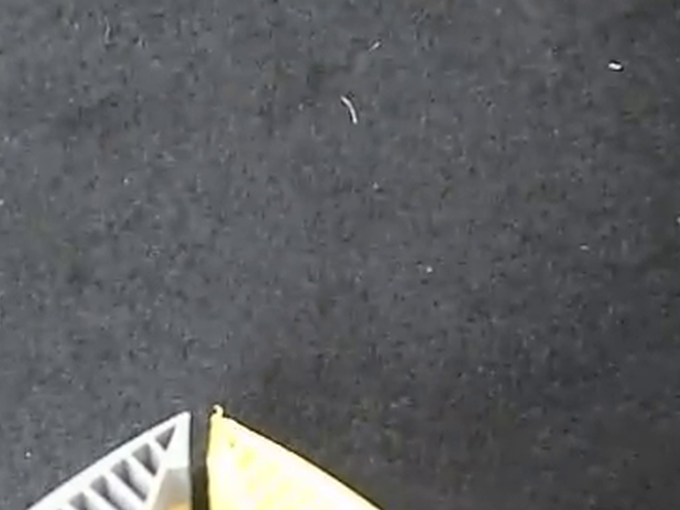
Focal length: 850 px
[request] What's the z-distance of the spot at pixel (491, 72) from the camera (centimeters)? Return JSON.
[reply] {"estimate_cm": 13.7}
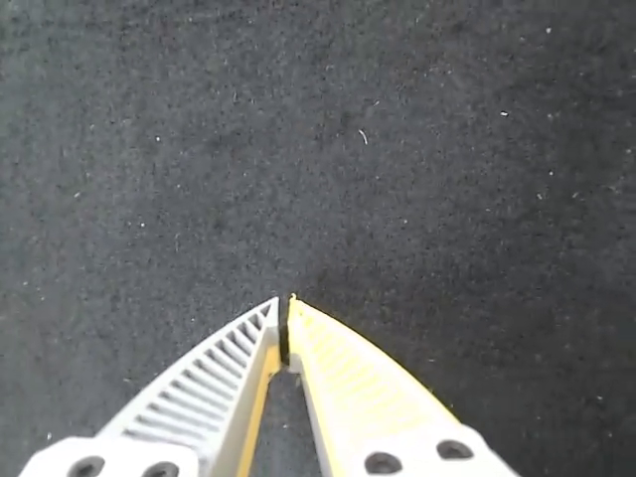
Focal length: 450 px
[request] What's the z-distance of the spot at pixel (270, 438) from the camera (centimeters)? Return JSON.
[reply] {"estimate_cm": 12.8}
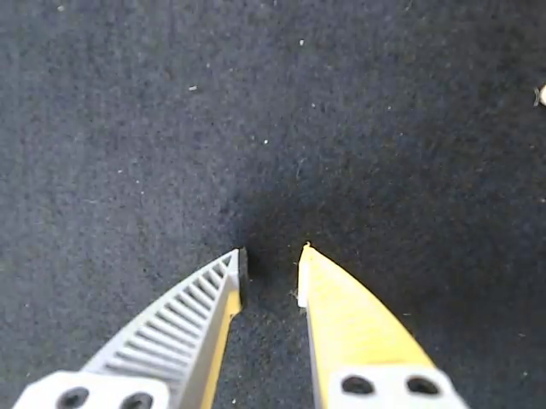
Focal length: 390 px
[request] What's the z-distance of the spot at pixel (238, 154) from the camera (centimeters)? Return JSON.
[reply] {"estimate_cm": 11.0}
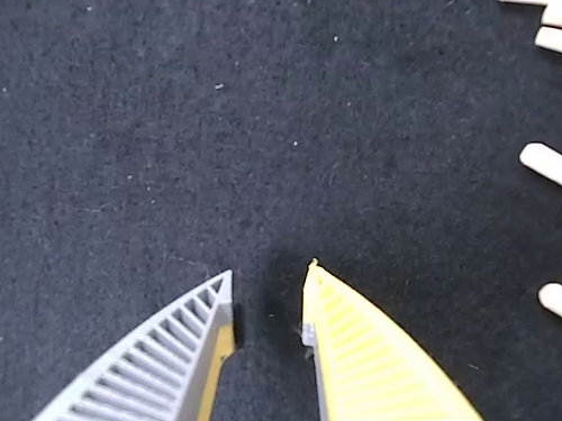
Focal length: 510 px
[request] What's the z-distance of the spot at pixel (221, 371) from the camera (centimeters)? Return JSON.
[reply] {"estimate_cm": 12.8}
